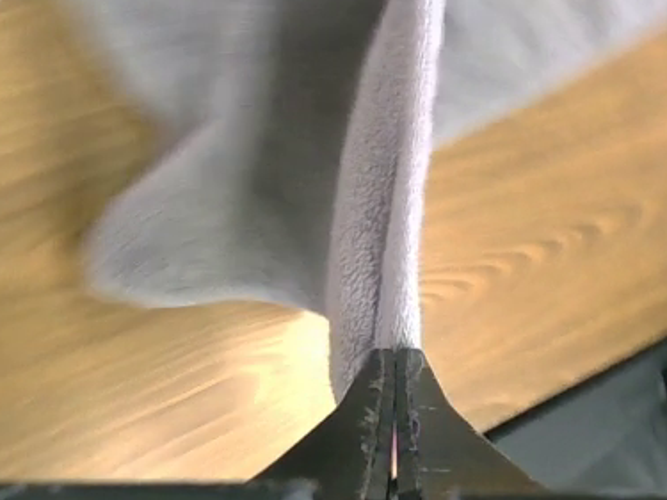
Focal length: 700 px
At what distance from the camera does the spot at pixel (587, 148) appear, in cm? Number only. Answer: 36.7
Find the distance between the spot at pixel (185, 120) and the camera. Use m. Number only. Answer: 0.286
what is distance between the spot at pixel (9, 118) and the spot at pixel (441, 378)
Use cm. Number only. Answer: 21.0
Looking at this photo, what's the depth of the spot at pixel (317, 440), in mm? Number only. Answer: 94
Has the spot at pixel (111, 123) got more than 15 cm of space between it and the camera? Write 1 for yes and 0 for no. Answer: 1
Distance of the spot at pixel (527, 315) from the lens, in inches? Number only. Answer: 13.7
